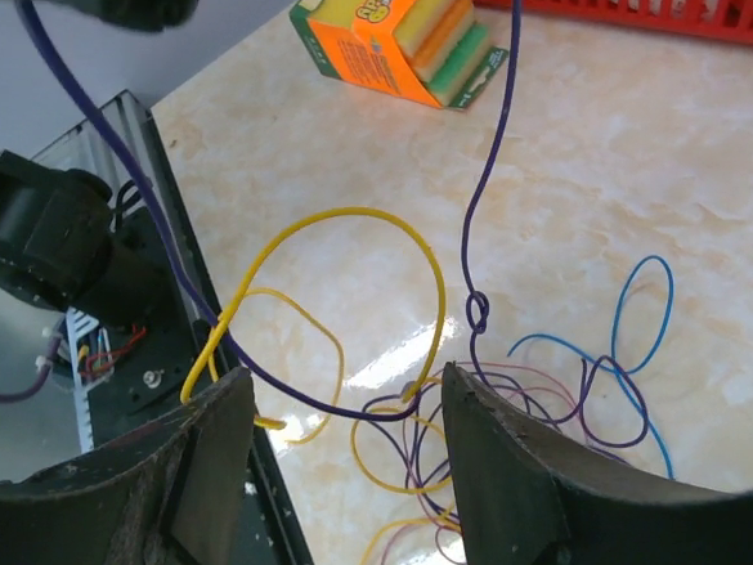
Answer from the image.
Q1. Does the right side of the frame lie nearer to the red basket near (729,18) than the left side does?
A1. yes

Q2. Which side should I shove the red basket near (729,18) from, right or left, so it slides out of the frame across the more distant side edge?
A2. right

